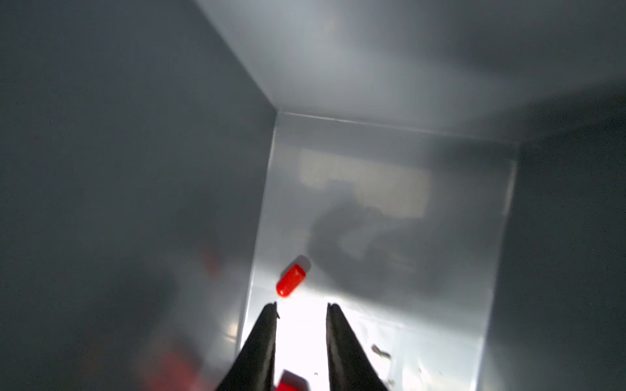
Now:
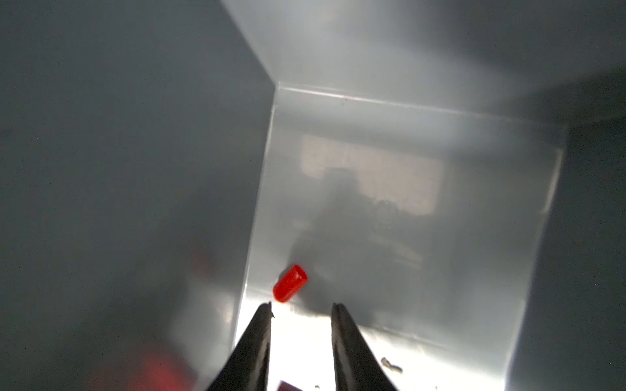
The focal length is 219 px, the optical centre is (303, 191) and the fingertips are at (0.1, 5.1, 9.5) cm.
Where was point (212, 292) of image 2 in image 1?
[218, 288]
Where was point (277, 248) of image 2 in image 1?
[280, 251]
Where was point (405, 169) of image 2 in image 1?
[388, 180]
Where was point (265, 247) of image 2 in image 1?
[269, 250]
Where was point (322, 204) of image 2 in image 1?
[317, 210]
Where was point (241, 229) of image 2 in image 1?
[249, 234]
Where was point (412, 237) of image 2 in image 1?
[396, 238]
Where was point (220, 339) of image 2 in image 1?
[228, 332]
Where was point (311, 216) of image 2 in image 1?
[309, 221]
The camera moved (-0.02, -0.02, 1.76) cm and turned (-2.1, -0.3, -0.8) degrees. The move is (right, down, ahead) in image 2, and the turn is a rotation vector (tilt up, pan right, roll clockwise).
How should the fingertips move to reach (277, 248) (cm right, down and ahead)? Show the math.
Match in image 1: (280, 251)
Lens distortion: small
With the camera's turn undone = (280, 251) rotated by (2.1, 0.3, 0.8) degrees = (281, 242)
Shift in y = 242 - 248 = -6 px, too small to triangulate
Estimated depth ~ 11.5 cm
Right of the camera ~ -1.4 cm
Down from the camera ~ 2.8 cm
Offset = (right, down, depth) - fingertips = (-1.4, 2.8, 11.5) - (0.1, 5.1, 9.5) = (-1.5, -2.3, 2.0) cm
Between the fingers? no
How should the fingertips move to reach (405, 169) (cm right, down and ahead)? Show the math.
Match in image 1: (388, 180)
Lens distortion: small
With the camera's turn undone = (388, 180) rotated by (2.1, 0.3, 0.8) degrees = (390, 173)
Shift in x = 390 - 405 = -15 px
Pixels from centre = 390 - 303 = 87 px
Depth = (focal length * move right - pixels from centre * move ahead) / shift = (219 * (-0.02) - 87 * 1.76) / (-15) = (-4.38 - 153.12) / (-15) = -157.5 / (-15) = 10.5 cm
Right of the camera = (x - centre x) * depth / focal length = (405 - 303) * 10.5 / 219 = 4.9 cm
Down from the camera = (y - centre y) * depth / focal length = (169 - 191) * 10.5 / 219 = -1.1 cm
Offset = (right, down, depth) - fingertips = (4.9, -1.1, 10.5) - (0.1, 5.1, 9.5) = (4.8, -6.2, 1.0) cm
Between the fingers? no
